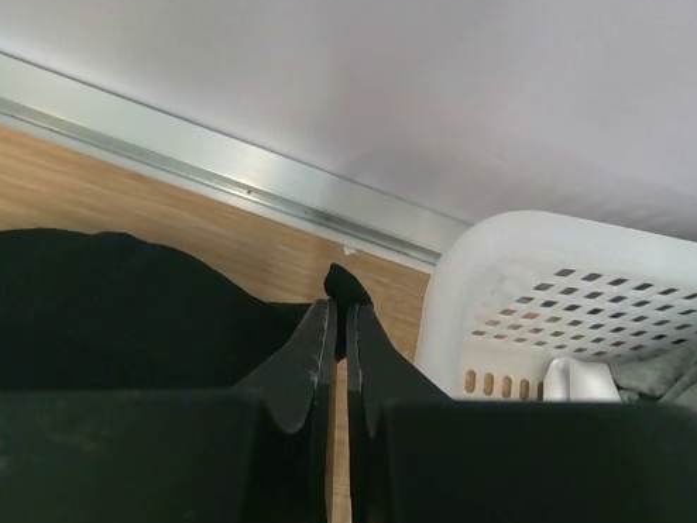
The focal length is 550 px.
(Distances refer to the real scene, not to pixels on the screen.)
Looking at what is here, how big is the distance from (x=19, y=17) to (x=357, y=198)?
6.63 inches

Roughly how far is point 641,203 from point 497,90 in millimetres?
89

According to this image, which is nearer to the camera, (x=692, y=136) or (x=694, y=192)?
(x=692, y=136)

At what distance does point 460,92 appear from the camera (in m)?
0.188

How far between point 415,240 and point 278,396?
0.692 feet

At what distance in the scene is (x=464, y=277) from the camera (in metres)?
0.169

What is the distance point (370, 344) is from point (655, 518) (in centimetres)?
8.1

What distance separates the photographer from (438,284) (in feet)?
0.552

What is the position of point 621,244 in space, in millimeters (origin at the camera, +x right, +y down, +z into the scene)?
(91, -6, 183)

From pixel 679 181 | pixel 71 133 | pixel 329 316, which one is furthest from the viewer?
pixel 71 133

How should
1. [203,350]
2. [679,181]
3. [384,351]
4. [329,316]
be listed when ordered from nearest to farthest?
[384,351] < [329,316] < [679,181] < [203,350]

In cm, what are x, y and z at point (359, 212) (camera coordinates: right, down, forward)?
(0.5, -2.5, 28.4)

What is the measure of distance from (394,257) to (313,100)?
0.093 m

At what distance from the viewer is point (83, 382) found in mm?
228

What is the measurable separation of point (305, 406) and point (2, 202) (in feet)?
0.736

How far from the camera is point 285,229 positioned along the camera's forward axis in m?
0.268

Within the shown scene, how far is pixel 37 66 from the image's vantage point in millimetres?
260

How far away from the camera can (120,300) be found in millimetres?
234

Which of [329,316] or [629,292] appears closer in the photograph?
[329,316]

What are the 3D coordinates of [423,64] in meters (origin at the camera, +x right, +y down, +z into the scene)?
(0.025, -0.064, 0.178)

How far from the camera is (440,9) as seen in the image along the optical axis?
153mm

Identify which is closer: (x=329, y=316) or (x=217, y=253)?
(x=329, y=316)

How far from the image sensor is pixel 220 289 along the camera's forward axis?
242 millimetres
